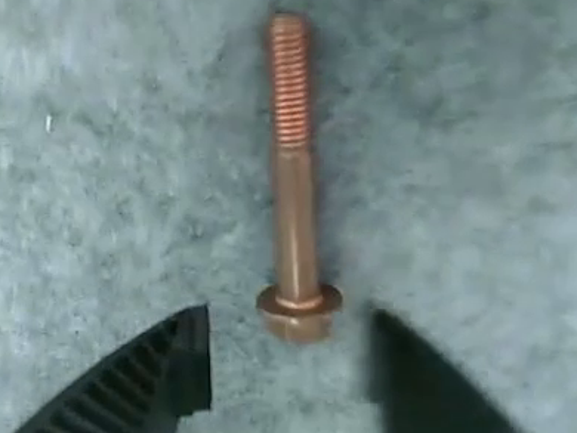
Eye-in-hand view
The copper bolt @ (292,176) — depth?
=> about 14.9 centimeters
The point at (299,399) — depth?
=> about 18.5 centimeters
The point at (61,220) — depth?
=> about 15.8 centimeters
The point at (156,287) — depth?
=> about 16.7 centimeters
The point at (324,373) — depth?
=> about 18.2 centimeters
